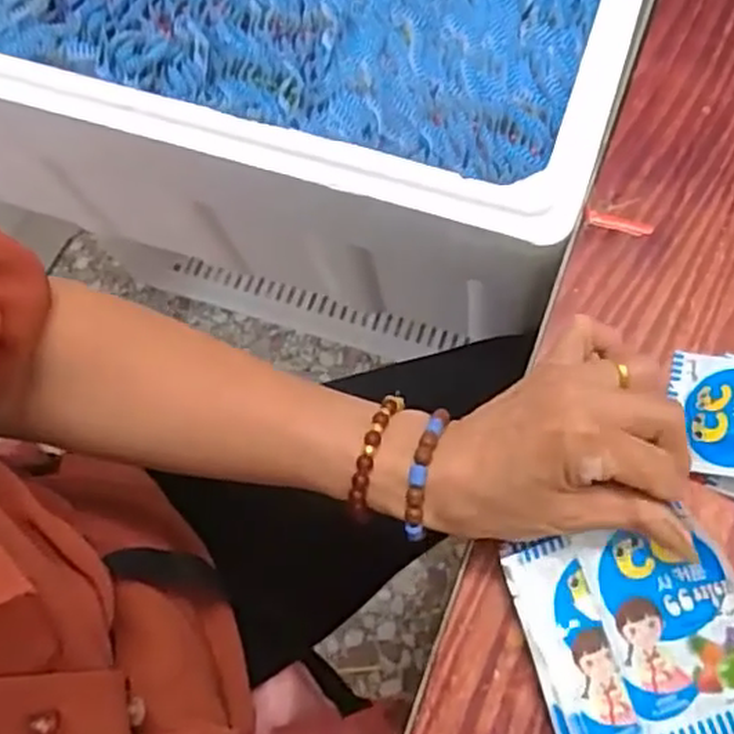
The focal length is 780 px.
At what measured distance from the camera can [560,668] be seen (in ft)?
1.148

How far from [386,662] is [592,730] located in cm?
67.0

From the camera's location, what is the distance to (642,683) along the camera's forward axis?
1.128 feet

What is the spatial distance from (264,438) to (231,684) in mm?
147

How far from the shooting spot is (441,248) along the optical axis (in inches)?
19.76

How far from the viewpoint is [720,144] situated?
453mm

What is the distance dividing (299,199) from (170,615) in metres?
0.261

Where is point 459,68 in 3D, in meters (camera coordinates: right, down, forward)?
(0.080, -0.249, 0.625)

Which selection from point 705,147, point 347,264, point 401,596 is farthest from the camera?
point 401,596

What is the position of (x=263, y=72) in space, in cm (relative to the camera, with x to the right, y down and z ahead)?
(-8.3, -24.9, 65.2)

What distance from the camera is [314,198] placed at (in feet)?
1.653

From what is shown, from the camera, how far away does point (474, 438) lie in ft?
1.163

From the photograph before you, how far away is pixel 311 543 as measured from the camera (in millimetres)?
523

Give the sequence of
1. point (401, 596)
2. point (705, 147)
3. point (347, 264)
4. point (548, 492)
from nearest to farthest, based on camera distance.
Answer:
point (548, 492)
point (705, 147)
point (347, 264)
point (401, 596)

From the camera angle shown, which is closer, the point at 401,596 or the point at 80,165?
the point at 80,165

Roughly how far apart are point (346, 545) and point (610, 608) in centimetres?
20.9

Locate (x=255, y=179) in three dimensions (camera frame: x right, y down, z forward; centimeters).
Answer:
(-6.9, -12.3, 50.9)

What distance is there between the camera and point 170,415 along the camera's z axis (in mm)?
374

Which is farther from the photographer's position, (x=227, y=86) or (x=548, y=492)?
(x=227, y=86)

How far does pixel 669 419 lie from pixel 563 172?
17.8cm

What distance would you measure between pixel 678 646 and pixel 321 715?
0.474 m

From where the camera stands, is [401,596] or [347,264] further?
[401,596]

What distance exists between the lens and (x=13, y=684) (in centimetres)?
28.3
